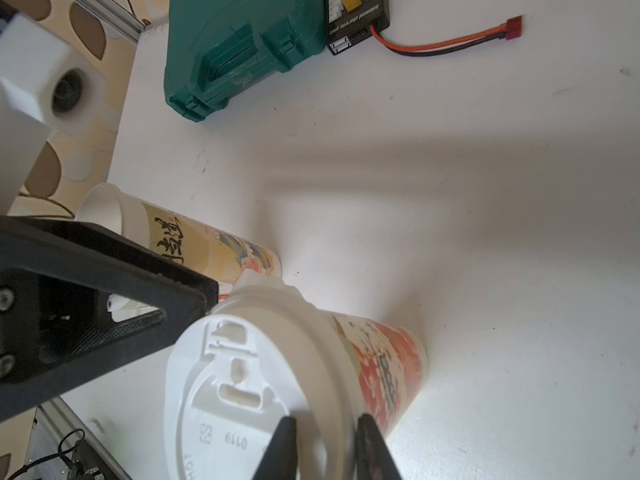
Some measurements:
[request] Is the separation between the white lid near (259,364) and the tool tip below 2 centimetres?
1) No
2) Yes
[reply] 1) No
